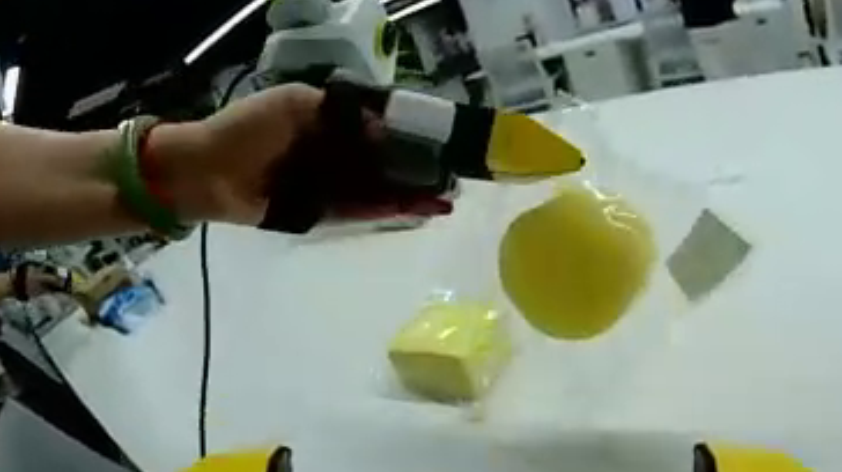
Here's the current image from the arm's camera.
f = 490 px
How wide is the round yellow silicone block at column 574, row 264, so I know how far to open the claw (m)?
Answer:
approx. 0.076 metres
depth from camera for the round yellow silicone block at column 574, row 264
(in m)
Answer:
approx. 0.232 metres
